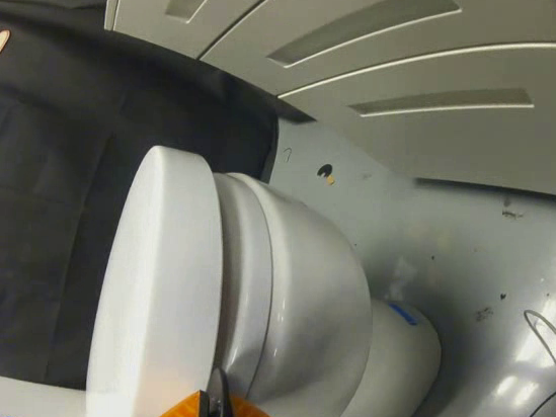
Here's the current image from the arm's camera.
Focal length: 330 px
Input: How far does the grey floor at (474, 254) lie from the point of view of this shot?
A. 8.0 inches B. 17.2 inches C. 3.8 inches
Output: B.
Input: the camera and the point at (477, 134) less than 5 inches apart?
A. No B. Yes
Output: A.
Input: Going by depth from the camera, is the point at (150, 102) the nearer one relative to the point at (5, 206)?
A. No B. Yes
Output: A.
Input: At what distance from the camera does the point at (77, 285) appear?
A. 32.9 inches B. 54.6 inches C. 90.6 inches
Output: A.
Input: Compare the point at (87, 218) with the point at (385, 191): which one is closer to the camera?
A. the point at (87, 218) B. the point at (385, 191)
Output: B.
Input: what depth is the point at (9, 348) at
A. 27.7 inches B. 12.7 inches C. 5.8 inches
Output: A.
